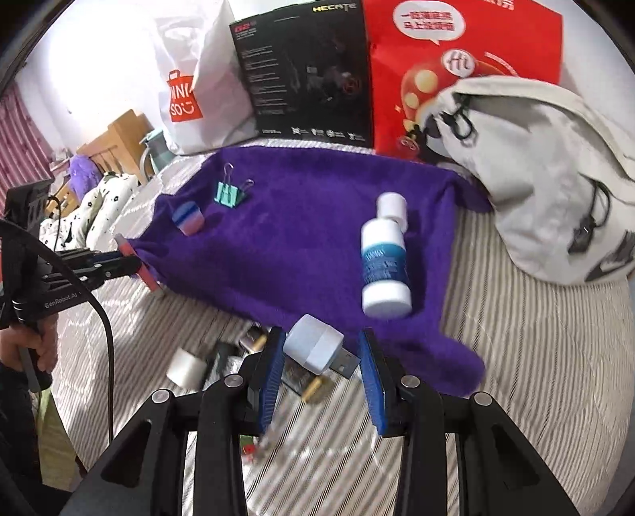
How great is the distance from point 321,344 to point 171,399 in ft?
0.22

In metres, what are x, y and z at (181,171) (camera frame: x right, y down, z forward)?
(-0.268, -0.173, 0.413)

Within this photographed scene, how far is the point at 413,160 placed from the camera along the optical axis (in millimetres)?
297

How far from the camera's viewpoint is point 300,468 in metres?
0.13

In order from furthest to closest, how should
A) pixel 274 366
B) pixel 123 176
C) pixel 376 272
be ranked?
pixel 123 176 > pixel 376 272 > pixel 274 366

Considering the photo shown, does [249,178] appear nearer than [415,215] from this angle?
No

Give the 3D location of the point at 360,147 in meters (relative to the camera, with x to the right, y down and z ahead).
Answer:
(0.064, -0.169, 0.346)

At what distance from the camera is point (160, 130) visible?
460 mm

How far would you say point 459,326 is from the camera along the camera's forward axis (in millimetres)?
174

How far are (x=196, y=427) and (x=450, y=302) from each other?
20.2cm

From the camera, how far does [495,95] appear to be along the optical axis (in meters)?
0.12

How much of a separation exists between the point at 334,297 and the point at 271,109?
0.33m

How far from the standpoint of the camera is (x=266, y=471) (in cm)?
12.9

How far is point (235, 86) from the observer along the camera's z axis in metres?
0.33

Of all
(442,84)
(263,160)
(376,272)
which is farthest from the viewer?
(263,160)

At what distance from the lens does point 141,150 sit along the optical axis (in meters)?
0.70

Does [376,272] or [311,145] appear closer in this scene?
[376,272]

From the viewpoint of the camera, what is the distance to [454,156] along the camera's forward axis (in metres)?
0.19

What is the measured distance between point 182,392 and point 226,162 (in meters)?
0.31

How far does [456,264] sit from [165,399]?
0.779 ft

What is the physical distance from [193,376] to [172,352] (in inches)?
2.07

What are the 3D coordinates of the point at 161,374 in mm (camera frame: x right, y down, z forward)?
(-152, 110, 185)

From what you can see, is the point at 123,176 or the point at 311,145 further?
the point at 123,176
